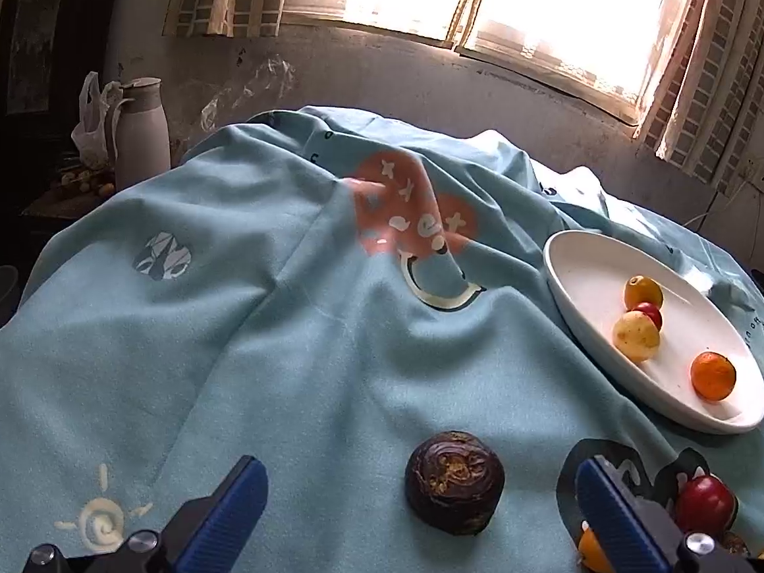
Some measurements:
Which of the two, the lone dark wrinkled fruit or the blue tablecloth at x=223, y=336, is further from the camera? Use a full sentence.
Answer: Of the lone dark wrinkled fruit and the blue tablecloth, the one farther from the camera is the blue tablecloth.
Which of the two, the orange mandarin or the white plate, is further from the camera? Use a full sentence.
Answer: Of the orange mandarin and the white plate, the one farther from the camera is the white plate.
For a 3 inches opening, is the lone dark wrinkled fruit narrow enough? Yes or no?
Answer: yes
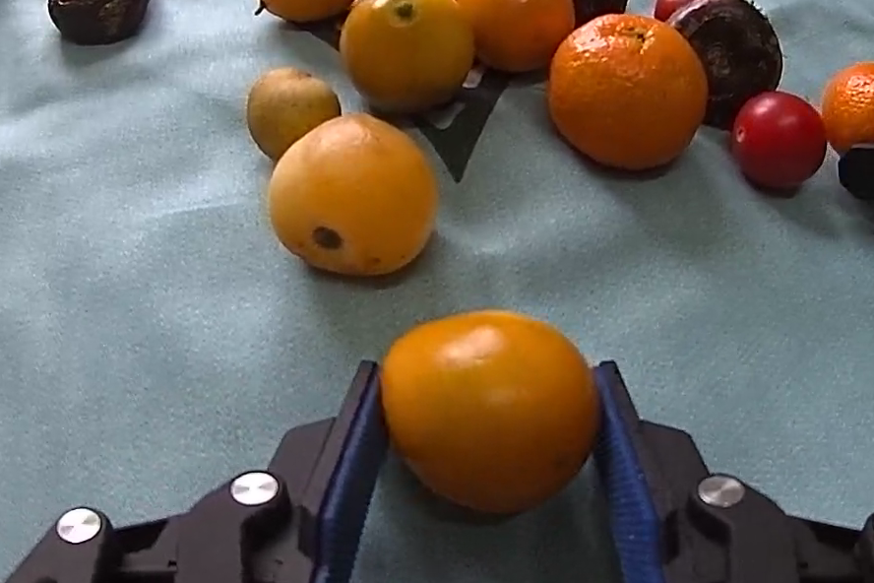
For a 2 inches opening, is the smooth yellow-orange fruit narrow enough? Yes or no?
Answer: yes
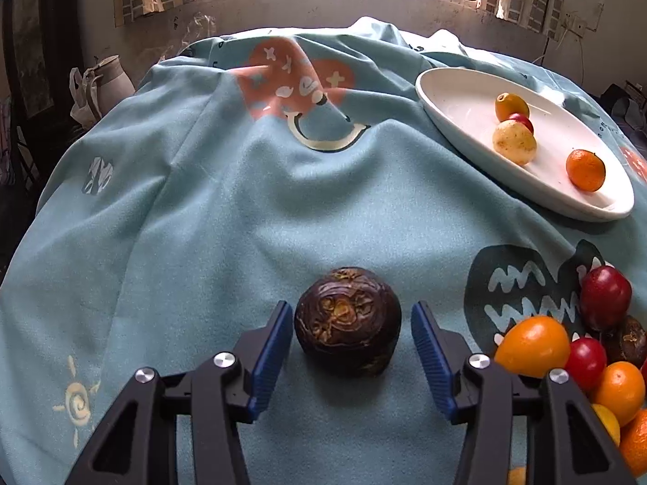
For a 4 inches opening, is the dark brown wrinkled fruit narrow enough? Yes or no?
Answer: yes
